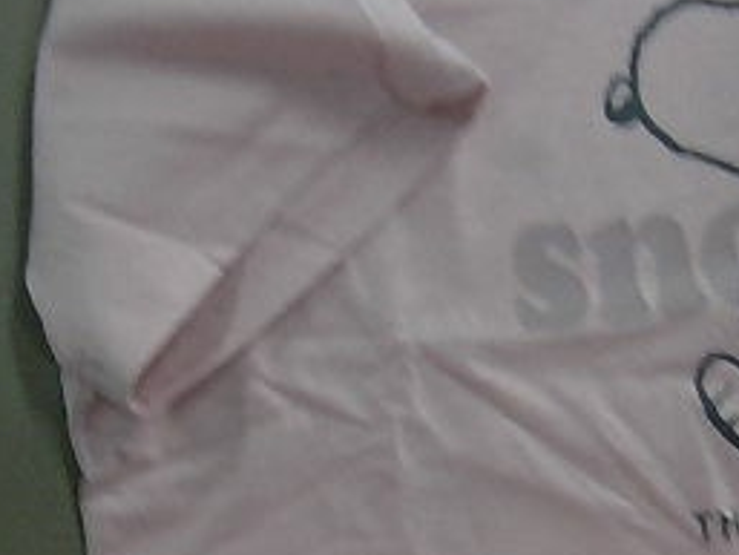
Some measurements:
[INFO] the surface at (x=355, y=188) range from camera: 42.0cm
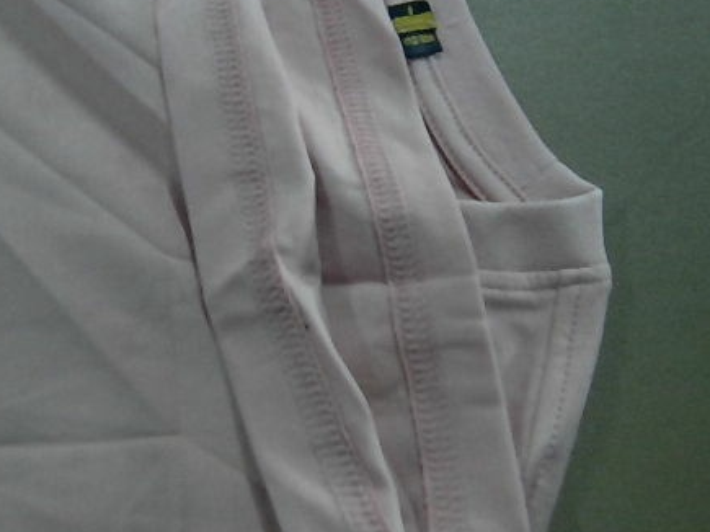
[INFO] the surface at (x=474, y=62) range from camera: 20.0cm
